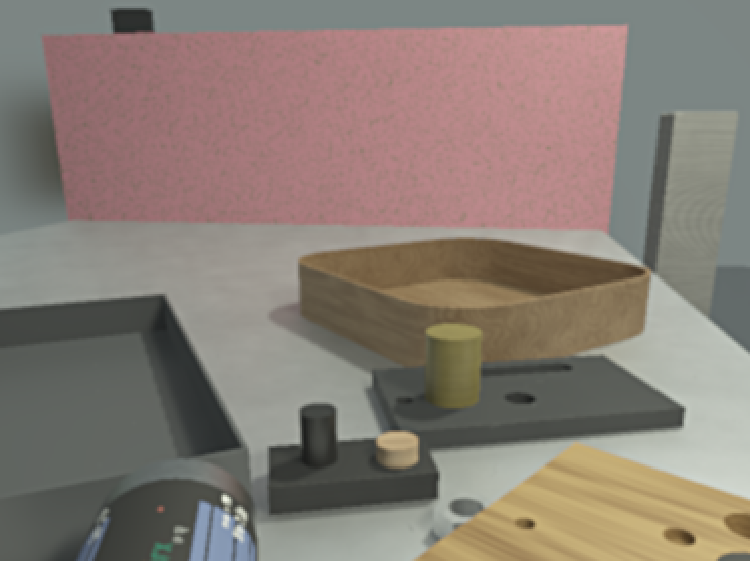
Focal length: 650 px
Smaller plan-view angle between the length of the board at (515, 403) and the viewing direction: 81 deg
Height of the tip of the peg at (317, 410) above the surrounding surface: 3 centimeters
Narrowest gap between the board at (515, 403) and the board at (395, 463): 1 centimeter
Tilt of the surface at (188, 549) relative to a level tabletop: 22 deg
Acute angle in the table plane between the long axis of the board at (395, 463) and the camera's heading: 82 deg
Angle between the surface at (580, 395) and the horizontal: 0 deg
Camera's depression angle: 12 deg
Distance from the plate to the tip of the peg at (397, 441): 1 centimeter
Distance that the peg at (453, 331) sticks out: 5 centimeters
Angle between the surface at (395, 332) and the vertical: 0 deg
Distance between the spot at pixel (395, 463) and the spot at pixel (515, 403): 14 centimeters
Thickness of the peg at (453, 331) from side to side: 4 centimeters
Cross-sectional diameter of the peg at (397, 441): 2 centimeters
